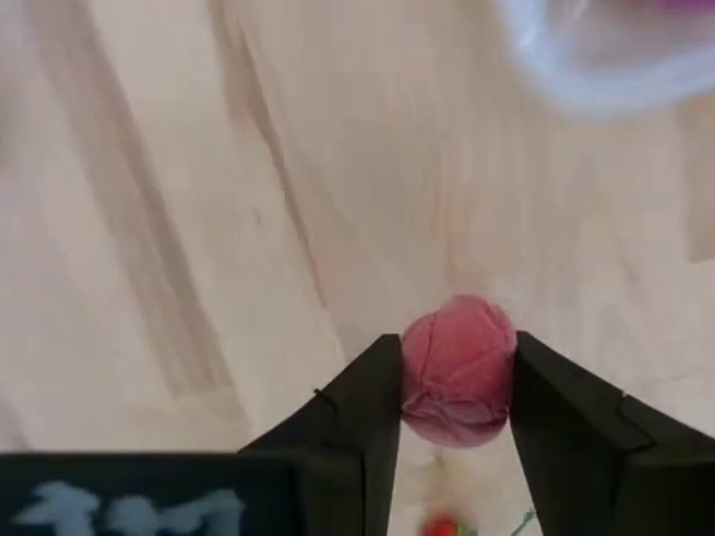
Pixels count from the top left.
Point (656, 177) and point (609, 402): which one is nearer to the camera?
point (609, 402)
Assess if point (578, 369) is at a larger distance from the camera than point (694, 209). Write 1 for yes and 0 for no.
0
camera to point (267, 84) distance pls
about 17.2 cm
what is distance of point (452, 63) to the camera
about 16.5 cm
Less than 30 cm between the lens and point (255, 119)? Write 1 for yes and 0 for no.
1
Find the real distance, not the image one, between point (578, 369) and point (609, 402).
about 1.3 cm
